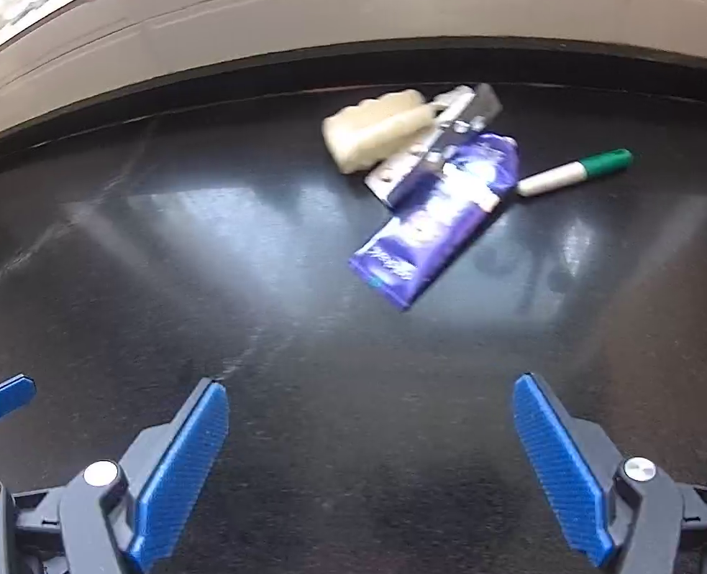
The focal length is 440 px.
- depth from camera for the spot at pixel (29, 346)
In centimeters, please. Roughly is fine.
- 34cm
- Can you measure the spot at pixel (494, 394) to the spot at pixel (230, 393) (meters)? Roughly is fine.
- 0.17m
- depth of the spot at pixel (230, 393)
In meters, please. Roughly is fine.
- 0.28m
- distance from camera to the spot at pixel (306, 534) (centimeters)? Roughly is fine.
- 23cm
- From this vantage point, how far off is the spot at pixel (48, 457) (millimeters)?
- 288mm
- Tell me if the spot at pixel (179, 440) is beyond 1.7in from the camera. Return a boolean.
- true
